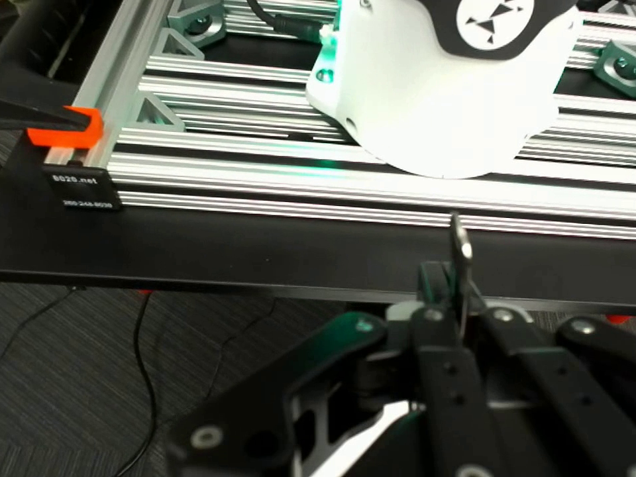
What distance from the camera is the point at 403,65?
0.274 meters

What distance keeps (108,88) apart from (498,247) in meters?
0.299

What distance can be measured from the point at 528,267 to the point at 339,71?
18.6cm

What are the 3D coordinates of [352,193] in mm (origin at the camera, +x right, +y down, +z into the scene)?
(23, -30, 316)

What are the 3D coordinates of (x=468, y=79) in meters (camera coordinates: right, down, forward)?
(0.084, -0.088, 0.265)

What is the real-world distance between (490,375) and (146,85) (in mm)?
323

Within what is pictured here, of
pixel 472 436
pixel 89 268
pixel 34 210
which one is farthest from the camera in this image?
pixel 34 210

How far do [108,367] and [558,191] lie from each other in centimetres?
113.0

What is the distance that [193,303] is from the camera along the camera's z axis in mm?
1253

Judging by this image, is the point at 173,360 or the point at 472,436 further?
the point at 173,360

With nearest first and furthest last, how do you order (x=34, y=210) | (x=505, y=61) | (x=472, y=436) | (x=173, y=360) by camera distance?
(x=472, y=436) < (x=505, y=61) < (x=34, y=210) < (x=173, y=360)

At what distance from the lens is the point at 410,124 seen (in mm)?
296

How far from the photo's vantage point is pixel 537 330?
119 millimetres

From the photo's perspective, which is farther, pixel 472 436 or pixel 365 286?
pixel 365 286

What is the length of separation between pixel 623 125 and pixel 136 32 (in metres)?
0.387

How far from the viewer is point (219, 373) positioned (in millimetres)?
1162

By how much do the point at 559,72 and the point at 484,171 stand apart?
0.250 ft

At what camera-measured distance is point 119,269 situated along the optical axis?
31.5 cm

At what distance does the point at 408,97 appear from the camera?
0.932 ft

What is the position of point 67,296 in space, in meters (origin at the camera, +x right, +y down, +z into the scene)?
(-0.631, 0.147, 1.276)

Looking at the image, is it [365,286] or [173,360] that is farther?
[173,360]

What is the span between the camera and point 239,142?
32.7 centimetres

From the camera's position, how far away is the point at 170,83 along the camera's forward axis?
0.358 meters
